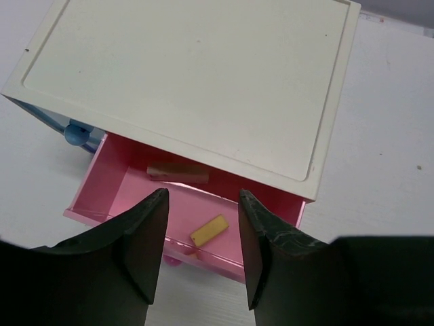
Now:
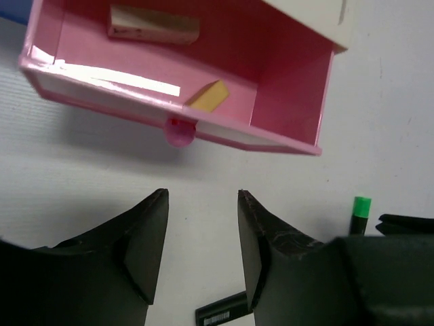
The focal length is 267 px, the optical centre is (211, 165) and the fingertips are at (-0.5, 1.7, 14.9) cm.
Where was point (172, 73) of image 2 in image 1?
[191, 205]
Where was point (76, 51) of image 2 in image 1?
[129, 190]
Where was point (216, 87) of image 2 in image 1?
[217, 221]
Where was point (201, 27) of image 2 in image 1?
[210, 174]
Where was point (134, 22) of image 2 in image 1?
[161, 171]
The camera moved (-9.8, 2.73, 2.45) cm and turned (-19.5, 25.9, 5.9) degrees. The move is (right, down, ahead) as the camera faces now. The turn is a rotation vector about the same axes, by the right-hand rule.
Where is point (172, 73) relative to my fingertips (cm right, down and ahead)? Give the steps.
Same point in image 1: (191, 205)
Lens distortion: small
Without the rotation = (191, 205) rotated by (19.5, -25.9, -5.9) degrees = (54, 120)
Shift in x = 54 - 172 = -118 px
Pixels from centre = 54 - 211 = -157 px
Depth = (focal length * move right - pixels from centre * move ahead) / shift = (267 * (-9.8) - (-157) * 2.45) / (-118) = (-2616.6 - (-384.65)) / (-118) = -2231.95 / (-118) = 18.9 cm
Right of the camera = (x - centre x) * depth / focal length = (172 - 211) * 18.9 / 267 = -2.8 cm
Down from the camera = (y - centre y) * depth / focal length = (73 - 165) * 18.9 / 267 = -6.5 cm
From the fingertips = (right, down, depth) - fingertips = (-2.8, -6.5, 18.9) - (-0.5, 1.7, 14.9) = (-2.3, -8.2, 4.0) cm
Would closing now pinch that exact spot? no
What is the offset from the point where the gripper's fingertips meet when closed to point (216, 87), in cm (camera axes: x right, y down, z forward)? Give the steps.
Same point in image 1: (217, 221)
Lens distortion: small
Without the rotation = (217, 221) rotated by (19.5, -25.9, -5.9) degrees = (90, 134)
Shift in x = 90 - 216 = -126 px
Pixels from centre = 90 - 211 = -121 px
Depth = (focal length * move right - pixels from centre * move ahead) / shift = (267 * (-9.8) - (-121) * 2.45) / (-126) = (-2616.6 - (-296.45)) / (-126) = -2320.15 / (-126) = 18.4 cm
Right of the camera = (x - centre x) * depth / focal length = (216 - 211) * 18.4 / 267 = 0.3 cm
Down from the camera = (y - centre y) * depth / focal length = (87 - 165) * 18.4 / 267 = -5.4 cm
From the fingertips = (right, down, depth) - fingertips = (0.3, -5.4, 18.4) - (-0.5, 1.7, 14.9) = (0.8, -7.1, 3.5) cm
Would closing now pinch that exact spot? no
